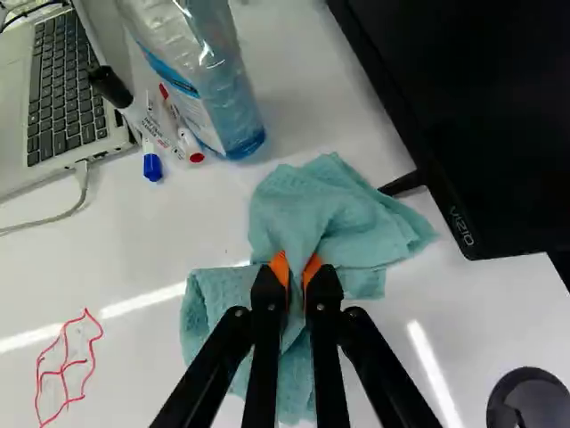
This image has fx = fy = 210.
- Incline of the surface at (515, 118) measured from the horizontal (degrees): 89
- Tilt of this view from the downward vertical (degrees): 18
